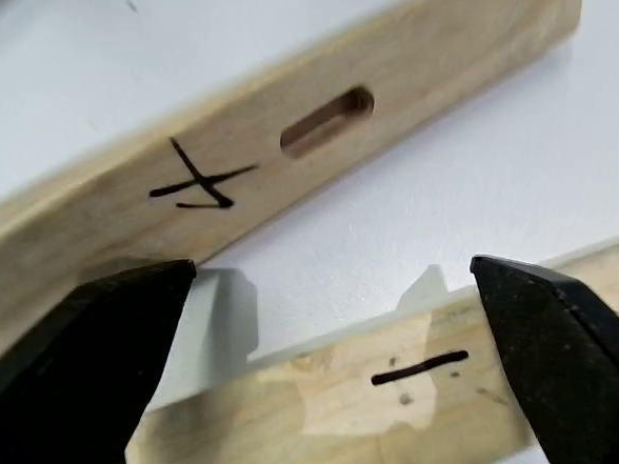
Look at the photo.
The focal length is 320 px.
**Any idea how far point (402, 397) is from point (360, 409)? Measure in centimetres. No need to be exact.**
1

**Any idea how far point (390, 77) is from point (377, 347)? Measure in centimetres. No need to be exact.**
8

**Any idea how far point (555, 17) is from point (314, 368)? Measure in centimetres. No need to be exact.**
14

